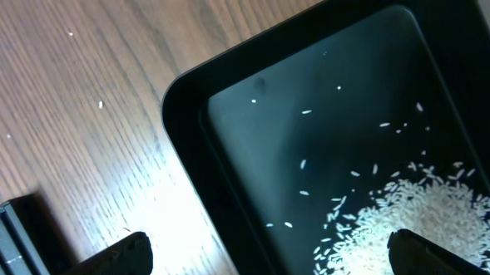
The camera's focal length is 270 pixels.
(1) How far should I advance the hand so its fingertips are level with the black tray located at (414,55)?
1) 6.2 cm
2) 12.1 cm
Solution: 2
(2) In which lateral direction, left or right, does the black tray located at (414,55) sit relative to the gripper?
1) right
2) left
Solution: 1
